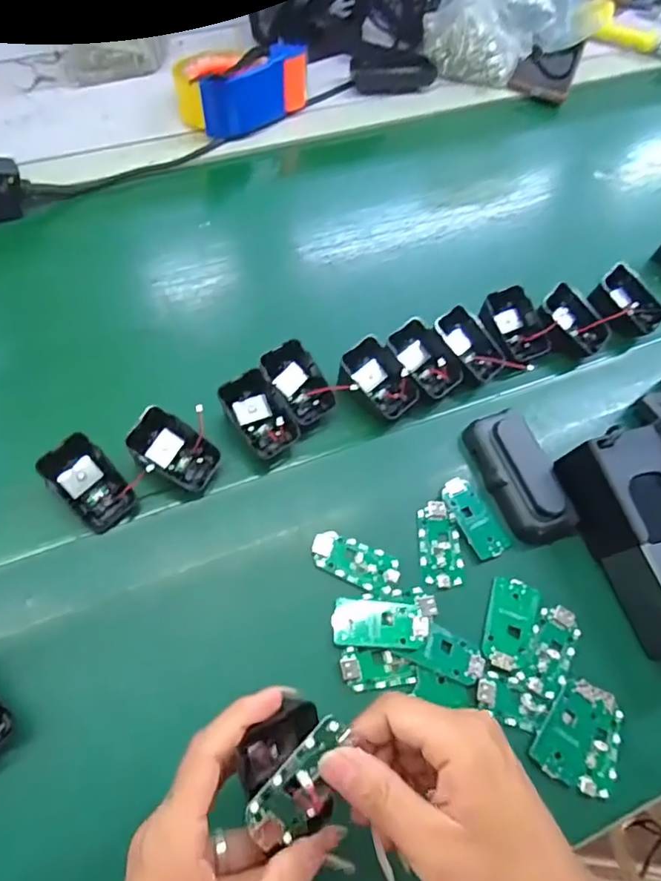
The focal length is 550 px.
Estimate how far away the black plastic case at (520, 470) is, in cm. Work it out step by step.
Edge pixels: (487, 416), (553, 542)
Actual size ≈ 11.2 cm
Size in pixels = √((553 − 487)² + (542 − 416)²) = 142 px
Depth = focal length × actual size ÷ size in pixels = 550 × 11.2 ÷ 142 = 43.4 cm
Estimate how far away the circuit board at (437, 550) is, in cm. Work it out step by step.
Edge pixels: (432, 500), (445, 590)
Actual size ≈ 6.9 cm
Size in pixels = √((445 − 432)² + (590 − 500)²) = 91 px
Depth = focal length × actual size ÷ size in pixels = 550 × 6.9 ÷ 91 = 41.7 cm
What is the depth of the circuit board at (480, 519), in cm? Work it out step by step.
Edge pixels: (448, 480), (498, 557)
Actual size ≈ 7.1 cm
Size in pixels = √((498 − 448)² + (557 − 480)²) = 92 px
Depth = focal length × actual size ÷ size in pixels = 550 × 7.1 ÷ 92 = 42.4 cm
